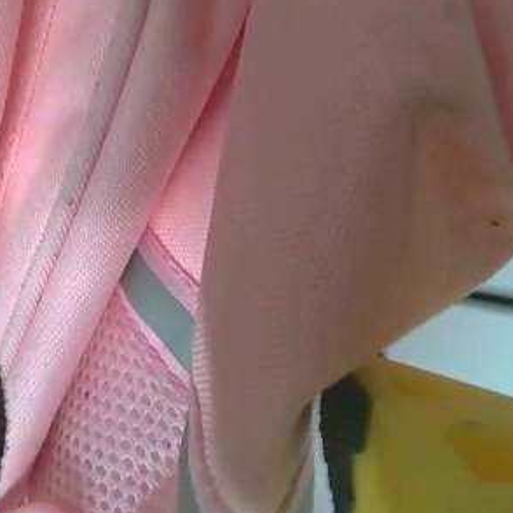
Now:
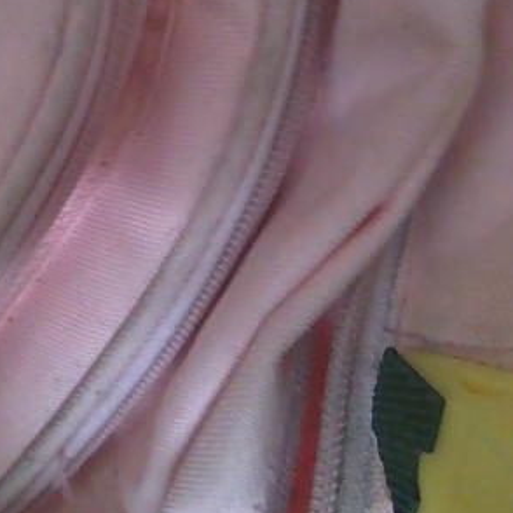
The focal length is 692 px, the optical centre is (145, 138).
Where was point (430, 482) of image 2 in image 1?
on the gripper
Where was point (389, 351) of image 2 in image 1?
on the gripper
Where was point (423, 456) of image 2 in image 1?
on the gripper
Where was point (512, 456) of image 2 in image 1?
on the gripper
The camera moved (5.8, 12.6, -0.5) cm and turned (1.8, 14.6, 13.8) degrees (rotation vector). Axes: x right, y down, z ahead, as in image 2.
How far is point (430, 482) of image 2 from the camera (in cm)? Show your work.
Match in image 1: it moves with the camera, so can't triangulate
Depth by eye ≈ 7.7 cm
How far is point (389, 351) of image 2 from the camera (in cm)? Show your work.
Match in image 1: it moves with the camera, so can't triangulate
Depth by eye ≈ 9.0 cm
